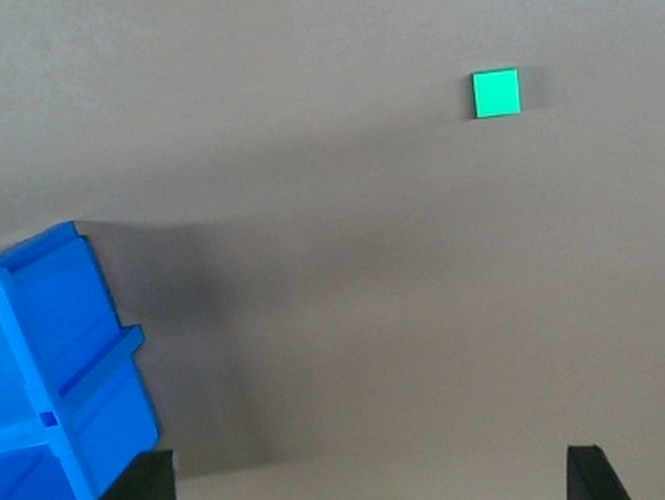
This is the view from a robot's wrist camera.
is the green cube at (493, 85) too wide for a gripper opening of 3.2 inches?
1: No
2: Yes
1
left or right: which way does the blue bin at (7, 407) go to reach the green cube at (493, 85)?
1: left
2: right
2
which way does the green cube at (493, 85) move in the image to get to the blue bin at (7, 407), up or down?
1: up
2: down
2
